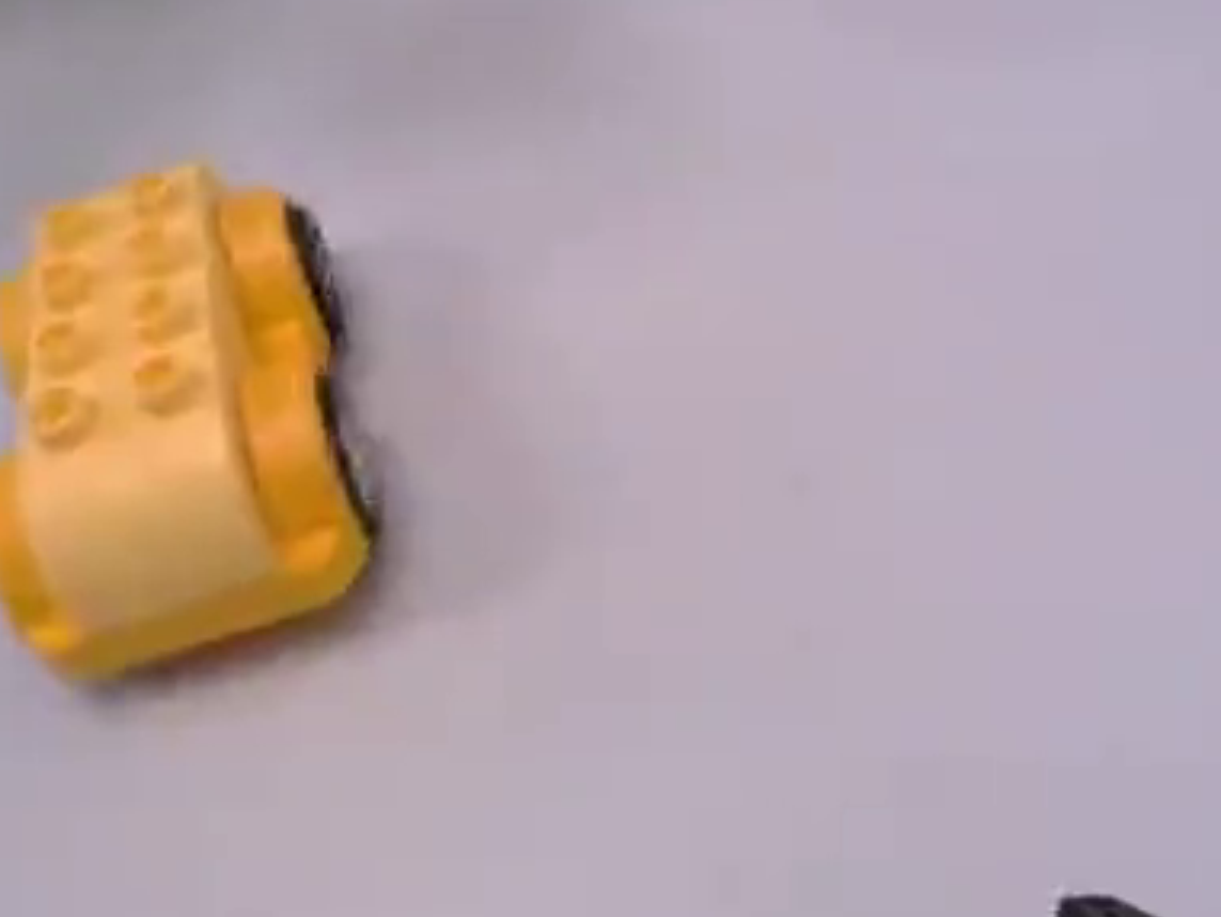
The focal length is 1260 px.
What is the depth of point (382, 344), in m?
0.243
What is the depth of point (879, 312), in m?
0.218
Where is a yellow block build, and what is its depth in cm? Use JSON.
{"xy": [181, 501], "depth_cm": 18.1}
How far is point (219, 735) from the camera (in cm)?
19.7
